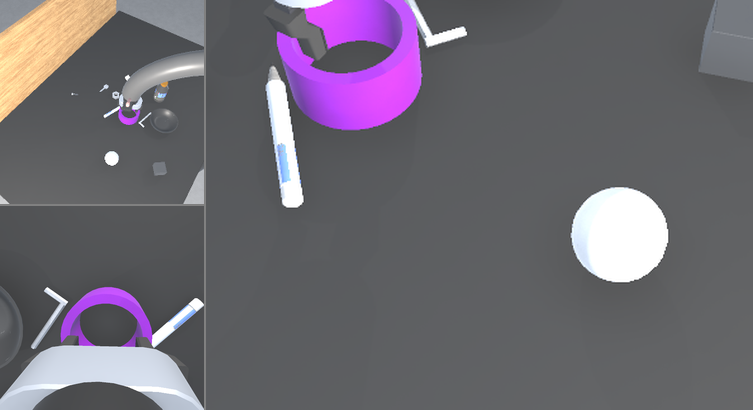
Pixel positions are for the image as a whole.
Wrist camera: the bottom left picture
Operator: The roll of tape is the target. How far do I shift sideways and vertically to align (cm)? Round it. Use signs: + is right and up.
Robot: +0, +4
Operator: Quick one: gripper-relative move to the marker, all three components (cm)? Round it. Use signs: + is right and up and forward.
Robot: +8, +0, +5
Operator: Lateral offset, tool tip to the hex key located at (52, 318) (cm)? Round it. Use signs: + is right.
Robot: -7
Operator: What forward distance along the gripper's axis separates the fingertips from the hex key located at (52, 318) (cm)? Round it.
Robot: 6
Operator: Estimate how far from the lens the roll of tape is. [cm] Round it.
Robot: 16
